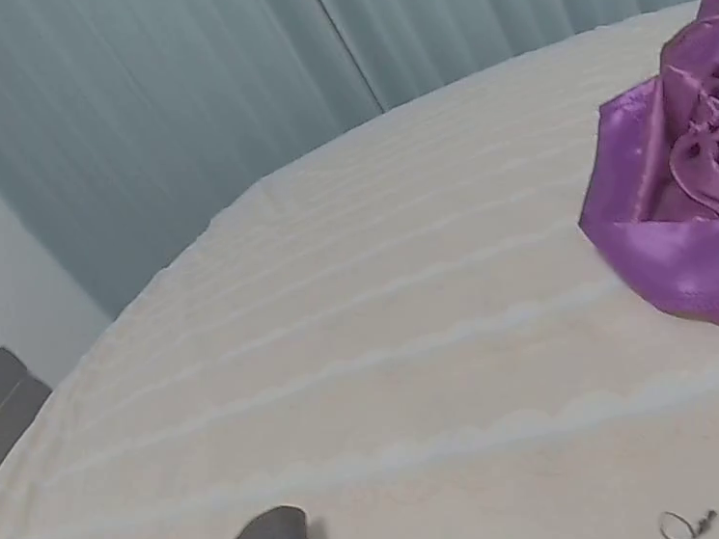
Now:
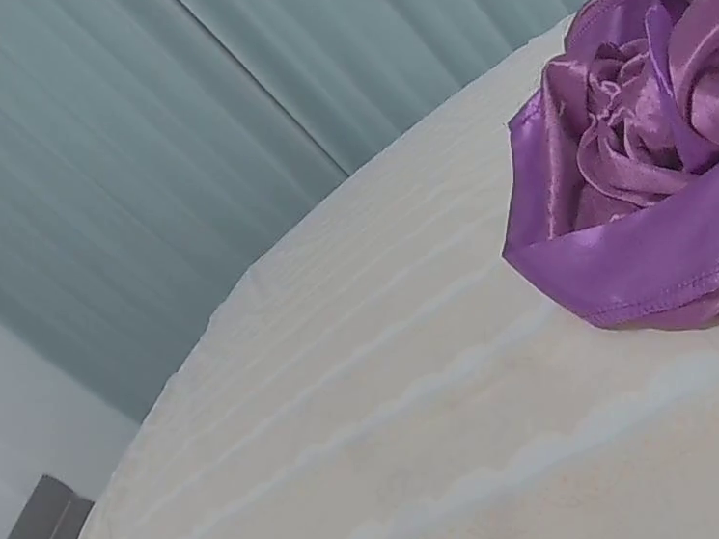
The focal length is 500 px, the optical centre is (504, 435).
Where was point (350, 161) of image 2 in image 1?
[388, 96]
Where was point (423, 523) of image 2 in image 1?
[467, 449]
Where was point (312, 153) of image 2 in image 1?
[353, 81]
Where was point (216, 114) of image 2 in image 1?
[263, 18]
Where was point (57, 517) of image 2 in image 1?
[6, 391]
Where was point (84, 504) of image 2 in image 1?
[37, 384]
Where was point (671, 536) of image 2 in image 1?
[715, 495]
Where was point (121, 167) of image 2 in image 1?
[153, 49]
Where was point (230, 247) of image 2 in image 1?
[242, 155]
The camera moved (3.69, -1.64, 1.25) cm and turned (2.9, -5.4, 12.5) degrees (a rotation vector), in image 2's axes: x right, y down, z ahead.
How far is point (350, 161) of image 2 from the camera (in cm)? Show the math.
In image 1: (388, 96)
Lens distortion: too large to triangulate
Estimated depth ≈ 134.2 cm
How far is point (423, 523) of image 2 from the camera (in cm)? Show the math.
In image 1: (467, 449)
Lens distortion: small
Corrected for the turn = (467, 449) rotated by (-2.9, 5.4, -12.5) degrees = (520, 477)
Parallax in x = 520 - 423 = 97 px
Pixels from centre = 520 - 504 = 16 px
Depth = (focal length · move right - pixels from centre · move ahead) / parallax = (500 · 3.69 - 16 · 1.25) / 97 = (1845 - 20) / 97 = 1825 / 97 = 18.8 cm
